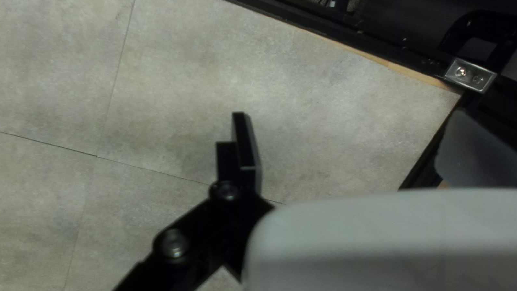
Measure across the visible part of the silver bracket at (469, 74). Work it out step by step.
Physical size: about 2.1 cm
Edge pixels: (465, 87), (474, 64)
Size in pixels = sqrt((474 - 465)^2 + (87 - 64)^2) = 25 px
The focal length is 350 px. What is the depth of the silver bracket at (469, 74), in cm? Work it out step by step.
Depth = focal length * physical size / size in pixels = 350 * 2.1 / 25 = 29.4 cm
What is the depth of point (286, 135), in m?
0.33
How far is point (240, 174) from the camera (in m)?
0.11
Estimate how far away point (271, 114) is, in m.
0.31
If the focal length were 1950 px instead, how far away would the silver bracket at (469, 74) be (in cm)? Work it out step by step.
Depth = focal length * physical size / size in pixels = 1950 * 2.1 / 25 = 163.8 cm
